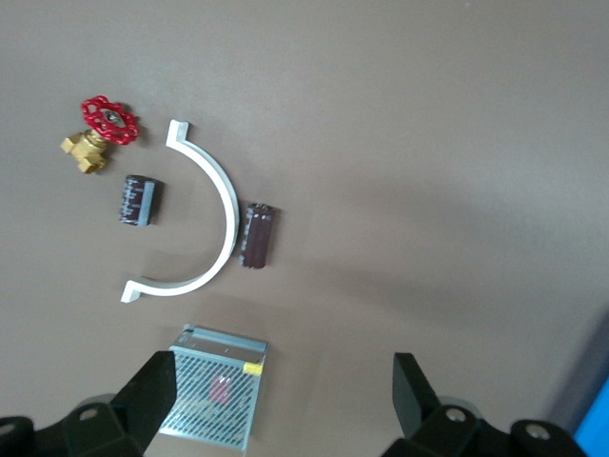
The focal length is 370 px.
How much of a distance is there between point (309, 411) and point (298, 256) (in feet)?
0.622

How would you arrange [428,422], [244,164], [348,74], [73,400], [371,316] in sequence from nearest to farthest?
1. [428,422]
2. [348,74]
3. [244,164]
4. [371,316]
5. [73,400]

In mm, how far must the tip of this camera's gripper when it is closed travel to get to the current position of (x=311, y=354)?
262

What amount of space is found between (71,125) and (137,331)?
23.4 centimetres

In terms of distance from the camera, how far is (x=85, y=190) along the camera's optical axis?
0.389 metres

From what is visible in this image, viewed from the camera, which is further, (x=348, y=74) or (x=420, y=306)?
(x=420, y=306)

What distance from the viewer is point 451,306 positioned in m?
0.392

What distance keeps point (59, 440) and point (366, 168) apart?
31.9cm

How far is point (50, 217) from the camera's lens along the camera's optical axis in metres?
0.398

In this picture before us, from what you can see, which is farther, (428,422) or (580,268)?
(580,268)

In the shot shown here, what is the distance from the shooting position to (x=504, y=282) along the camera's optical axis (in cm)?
38.4

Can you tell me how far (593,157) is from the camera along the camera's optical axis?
0.352 m

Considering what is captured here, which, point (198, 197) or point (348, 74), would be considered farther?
point (198, 197)

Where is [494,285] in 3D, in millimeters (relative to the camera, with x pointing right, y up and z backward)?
(196, -55, -385)

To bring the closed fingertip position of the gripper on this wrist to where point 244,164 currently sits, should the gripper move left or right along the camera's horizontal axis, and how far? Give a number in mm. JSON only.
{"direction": "left", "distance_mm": 54}

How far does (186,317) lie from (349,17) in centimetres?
35.0

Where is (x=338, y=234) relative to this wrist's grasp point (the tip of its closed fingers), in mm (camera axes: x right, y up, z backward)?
(42, 60, -219)

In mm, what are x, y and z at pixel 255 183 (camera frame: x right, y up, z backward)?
(-53, 50, -377)

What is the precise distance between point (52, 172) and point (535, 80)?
49.0cm

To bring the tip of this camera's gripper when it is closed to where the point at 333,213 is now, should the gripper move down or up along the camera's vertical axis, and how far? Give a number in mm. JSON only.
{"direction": "up", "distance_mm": 82}

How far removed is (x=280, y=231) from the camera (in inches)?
15.23

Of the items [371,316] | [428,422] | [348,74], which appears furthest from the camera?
[371,316]

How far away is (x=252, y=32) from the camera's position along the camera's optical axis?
0.346m

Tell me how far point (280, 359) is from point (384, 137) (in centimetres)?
26.6

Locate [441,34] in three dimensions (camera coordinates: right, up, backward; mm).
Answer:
(123, 182, -336)

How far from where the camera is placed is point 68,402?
1.472ft

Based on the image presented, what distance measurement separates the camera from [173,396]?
0.496ft
